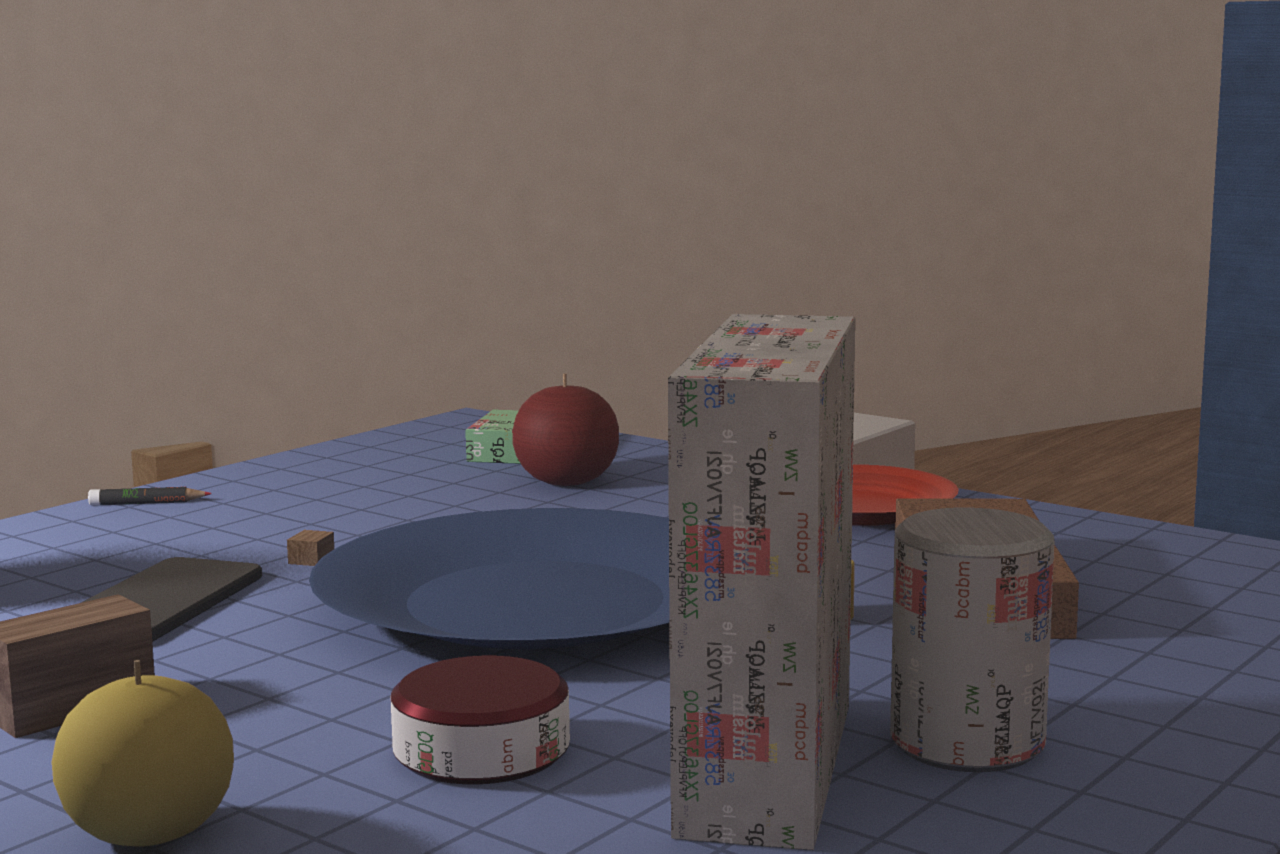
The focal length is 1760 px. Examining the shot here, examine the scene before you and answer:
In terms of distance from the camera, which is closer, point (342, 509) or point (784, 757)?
point (784, 757)

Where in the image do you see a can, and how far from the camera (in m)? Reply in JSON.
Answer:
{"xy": [480, 719], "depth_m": 0.802}

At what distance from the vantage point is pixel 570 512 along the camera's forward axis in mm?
1189

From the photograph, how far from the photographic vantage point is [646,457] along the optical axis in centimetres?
144.2

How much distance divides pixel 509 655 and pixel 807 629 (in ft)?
0.984

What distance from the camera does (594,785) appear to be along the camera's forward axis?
809 mm

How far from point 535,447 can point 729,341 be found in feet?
1.790

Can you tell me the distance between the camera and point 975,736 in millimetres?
811

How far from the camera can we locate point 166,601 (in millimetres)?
1056

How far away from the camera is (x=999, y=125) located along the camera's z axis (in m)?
4.389

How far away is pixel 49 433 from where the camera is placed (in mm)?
3380

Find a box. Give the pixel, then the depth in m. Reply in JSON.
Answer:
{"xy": [760, 576], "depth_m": 0.720}

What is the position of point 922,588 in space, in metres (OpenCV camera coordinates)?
(0.130, 0.074, 0.808)

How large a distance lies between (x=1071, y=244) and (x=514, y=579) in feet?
12.206

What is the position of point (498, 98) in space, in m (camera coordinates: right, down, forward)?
(-0.299, -0.694, 3.711)

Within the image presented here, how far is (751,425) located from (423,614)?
15.42 inches

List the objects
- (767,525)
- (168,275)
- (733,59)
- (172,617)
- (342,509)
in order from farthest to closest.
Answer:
(733,59) → (168,275) → (342,509) → (172,617) → (767,525)

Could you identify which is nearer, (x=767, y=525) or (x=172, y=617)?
(x=767, y=525)

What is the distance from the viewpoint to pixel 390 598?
3.482 feet
